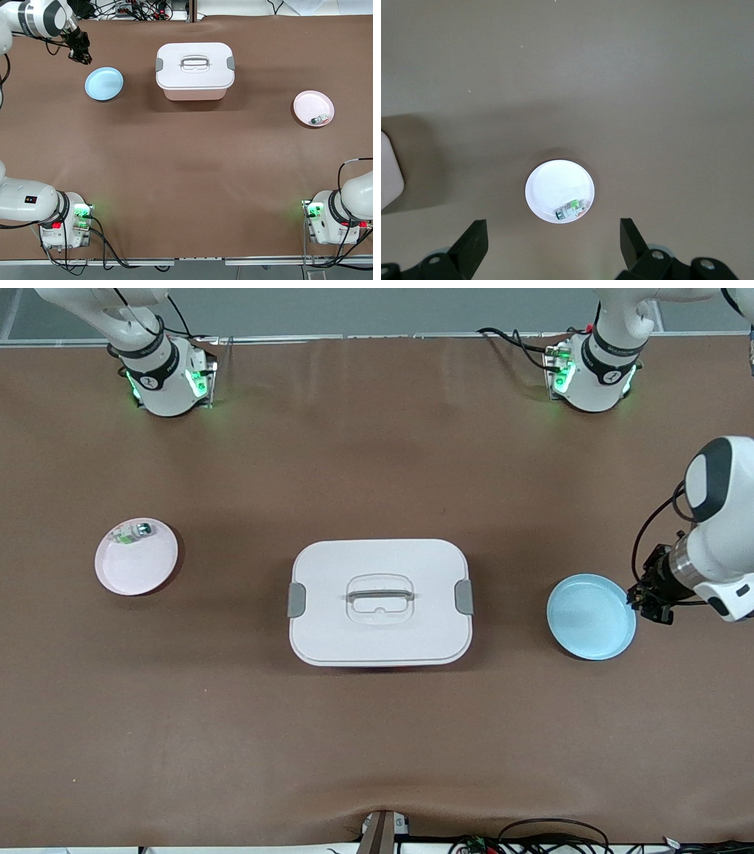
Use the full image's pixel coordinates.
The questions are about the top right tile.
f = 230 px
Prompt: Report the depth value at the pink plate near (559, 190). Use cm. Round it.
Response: approximately 61 centimeters

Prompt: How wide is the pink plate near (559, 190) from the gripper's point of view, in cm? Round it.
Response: approximately 19 centimeters

